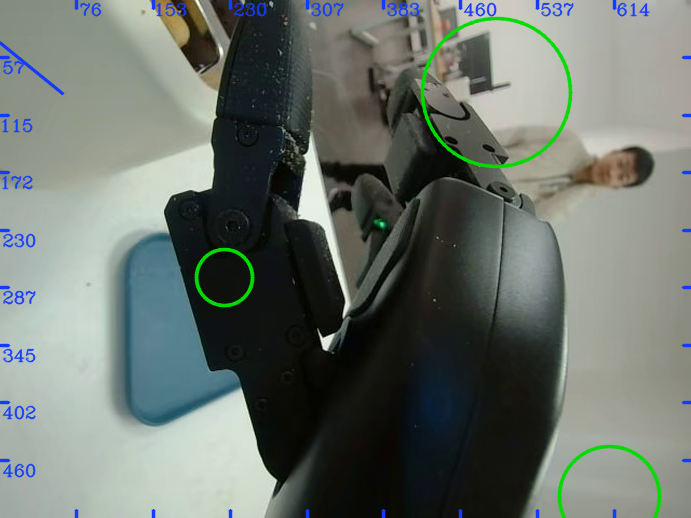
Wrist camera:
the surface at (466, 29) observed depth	276 cm
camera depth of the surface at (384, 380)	6 cm
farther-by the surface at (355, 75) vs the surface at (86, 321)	249 cm
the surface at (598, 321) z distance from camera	263 cm
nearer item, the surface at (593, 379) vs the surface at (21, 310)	the surface at (21, 310)
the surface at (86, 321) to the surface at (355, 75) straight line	296 cm
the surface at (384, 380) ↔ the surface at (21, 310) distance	25 cm
